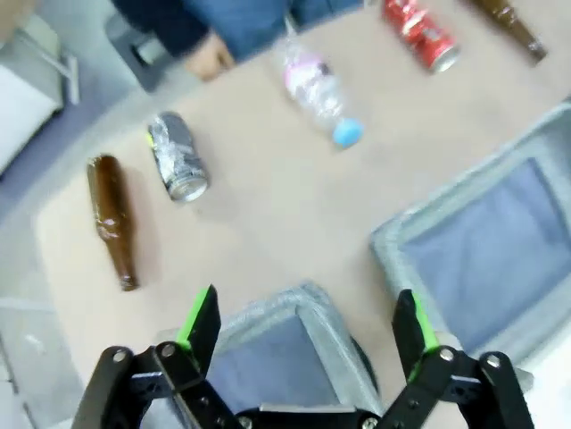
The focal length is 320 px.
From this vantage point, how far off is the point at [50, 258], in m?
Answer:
0.495
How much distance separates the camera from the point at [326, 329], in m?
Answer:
0.358
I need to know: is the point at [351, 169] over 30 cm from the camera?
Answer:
Yes
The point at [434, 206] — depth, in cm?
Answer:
36.8
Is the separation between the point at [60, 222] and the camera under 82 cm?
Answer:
Yes
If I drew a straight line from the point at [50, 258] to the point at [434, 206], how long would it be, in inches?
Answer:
25.8
